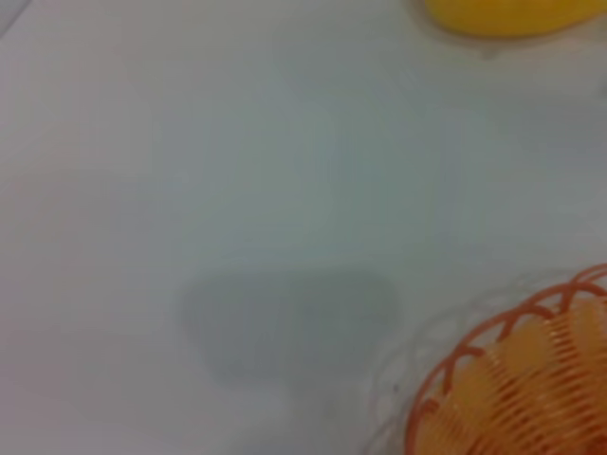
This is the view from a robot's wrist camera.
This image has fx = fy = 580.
How far does the camera sit from point x=396, y=297? Give it in inches.
12.3 inches
What's the depth to point x=552, y=283? Give it in inches.
12.1 inches
Along the viewing direction, how far away is point x=386, y=97? Give it in inches.
15.4 inches
Range to point x=483, y=216? Give it in inches.
13.1 inches
